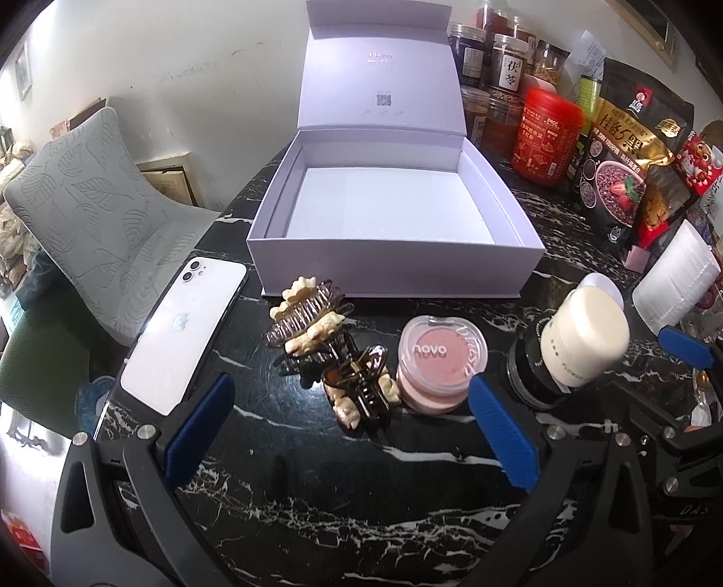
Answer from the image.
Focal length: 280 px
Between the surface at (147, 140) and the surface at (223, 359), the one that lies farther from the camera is the surface at (147, 140).
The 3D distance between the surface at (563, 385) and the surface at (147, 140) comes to 113.6 cm.
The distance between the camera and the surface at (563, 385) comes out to 13.4 cm.
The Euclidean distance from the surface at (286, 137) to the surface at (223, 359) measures 60.8 cm.
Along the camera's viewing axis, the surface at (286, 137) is 60.8 cm out.
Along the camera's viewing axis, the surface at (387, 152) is 33.8 cm out.
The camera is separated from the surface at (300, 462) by 14.4 cm.
